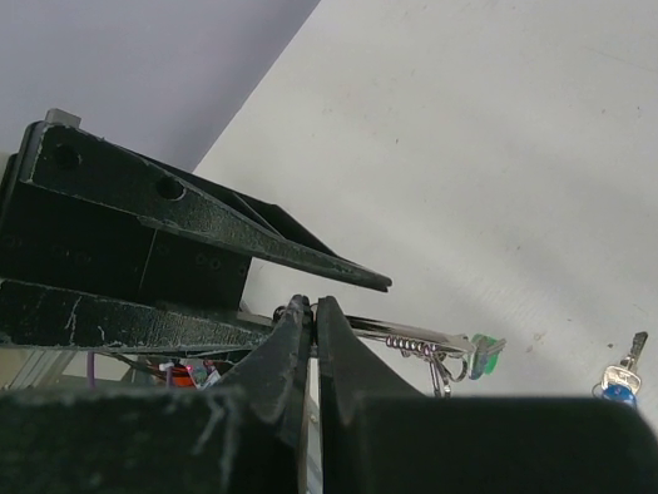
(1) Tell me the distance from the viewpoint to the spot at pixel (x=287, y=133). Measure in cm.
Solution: 67.6 centimetres
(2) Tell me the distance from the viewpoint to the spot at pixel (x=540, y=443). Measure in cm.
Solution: 3.2 centimetres
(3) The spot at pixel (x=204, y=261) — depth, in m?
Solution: 0.178 metres
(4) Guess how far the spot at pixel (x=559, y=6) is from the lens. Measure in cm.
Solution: 50.1 centimetres
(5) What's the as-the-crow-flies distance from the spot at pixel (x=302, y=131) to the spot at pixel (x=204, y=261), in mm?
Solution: 510 millimetres
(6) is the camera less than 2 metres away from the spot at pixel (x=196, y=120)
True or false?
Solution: True
